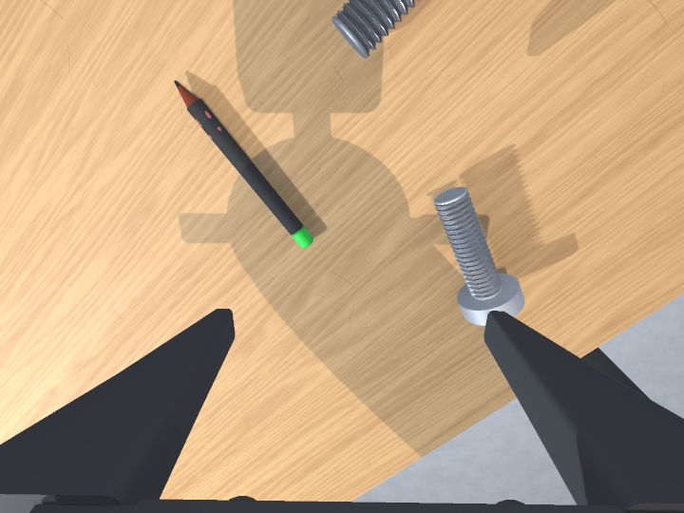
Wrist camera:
1. How far back is pixel x=237, y=387 relative to the pen located at x=244, y=166, as seen by the camera? Round it. Use a full sentence.
The offset in depth of pixel x=237, y=387 relative to the pen located at x=244, y=166 is 0.06m.
2. Could you estimate how far the bolt located at x=476, y=261 is from the camera? Round it. Use a full sentence.
The scene depth at the bolt located at x=476, y=261 is 0.17m.
3. For this image, determine the depth of pixel x=458, y=202. Round it. Use a full sentence.
Pixel x=458, y=202 sits 0.16m from the camera.
4. Say the depth of pixel x=465, y=460. Round it. Use a full sentence.
From the look of it, pixel x=465, y=460 is 1.50m from the camera.
